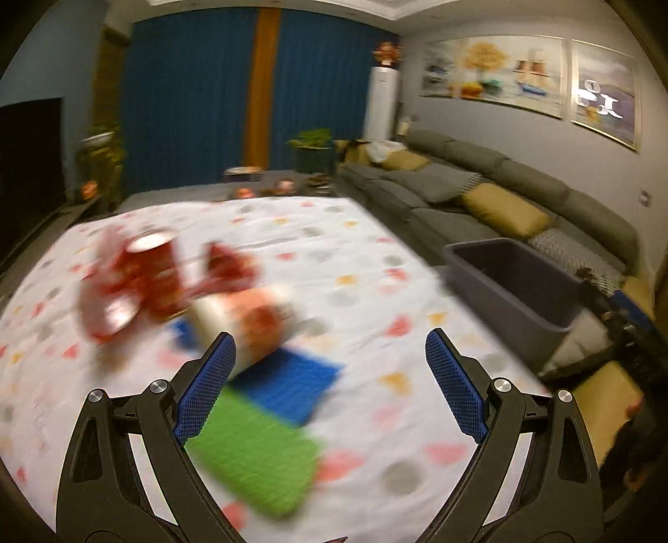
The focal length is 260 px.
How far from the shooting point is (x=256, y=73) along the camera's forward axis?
2.322 metres

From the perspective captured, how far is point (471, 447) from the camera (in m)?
0.152

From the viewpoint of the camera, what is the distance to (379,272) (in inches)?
14.57

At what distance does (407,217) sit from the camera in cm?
162.7

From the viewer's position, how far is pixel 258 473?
112 mm

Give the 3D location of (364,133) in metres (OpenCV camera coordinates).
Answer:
(0.448, -1.806, 3.127)

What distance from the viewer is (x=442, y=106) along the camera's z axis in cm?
223.7

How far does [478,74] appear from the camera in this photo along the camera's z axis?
1.641 m

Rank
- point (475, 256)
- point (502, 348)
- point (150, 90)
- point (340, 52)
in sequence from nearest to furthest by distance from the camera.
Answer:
point (502, 348)
point (475, 256)
point (150, 90)
point (340, 52)

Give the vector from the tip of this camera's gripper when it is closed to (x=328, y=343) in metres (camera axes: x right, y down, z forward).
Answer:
(-0.002, 0.043, 0.119)

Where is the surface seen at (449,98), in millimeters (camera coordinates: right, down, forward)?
(1281, -1828, 2111)

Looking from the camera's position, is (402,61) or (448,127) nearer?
(448,127)

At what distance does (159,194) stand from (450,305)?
10.666 feet

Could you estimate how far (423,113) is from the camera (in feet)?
8.372

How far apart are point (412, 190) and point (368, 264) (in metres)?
1.639

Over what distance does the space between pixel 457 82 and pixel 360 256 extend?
277.4cm

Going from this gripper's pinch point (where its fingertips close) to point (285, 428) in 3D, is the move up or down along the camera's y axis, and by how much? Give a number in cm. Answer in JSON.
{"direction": "down", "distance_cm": 7.4}

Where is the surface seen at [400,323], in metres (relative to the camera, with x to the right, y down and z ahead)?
(0.080, 0.066, 0.284)

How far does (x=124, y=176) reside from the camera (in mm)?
2302

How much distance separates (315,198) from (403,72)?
3.385 m

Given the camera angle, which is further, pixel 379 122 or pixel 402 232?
pixel 379 122

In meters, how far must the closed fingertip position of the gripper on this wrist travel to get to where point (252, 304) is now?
0.083

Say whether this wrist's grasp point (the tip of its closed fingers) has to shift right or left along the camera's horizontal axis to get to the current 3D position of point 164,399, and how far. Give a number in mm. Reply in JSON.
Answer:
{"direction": "left", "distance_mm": 52}

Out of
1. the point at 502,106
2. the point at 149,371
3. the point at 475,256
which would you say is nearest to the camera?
the point at 149,371

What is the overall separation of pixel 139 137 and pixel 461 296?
3527 millimetres

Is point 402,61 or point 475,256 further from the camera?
point 402,61

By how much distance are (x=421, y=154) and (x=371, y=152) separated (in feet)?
1.801
